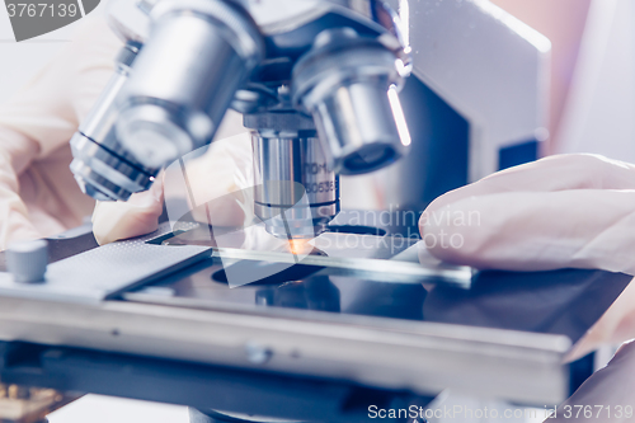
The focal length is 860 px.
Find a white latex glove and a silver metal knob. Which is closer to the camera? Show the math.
White latex glove: at (202, 189), depth: about 26.5 cm
Silver metal knob: at (28, 261), depth: about 21.1 cm
Comparison: 21.1 < 26.5
Answer: silver metal knob
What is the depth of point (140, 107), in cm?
18.4
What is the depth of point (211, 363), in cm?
19.8
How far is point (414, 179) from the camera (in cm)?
26.3
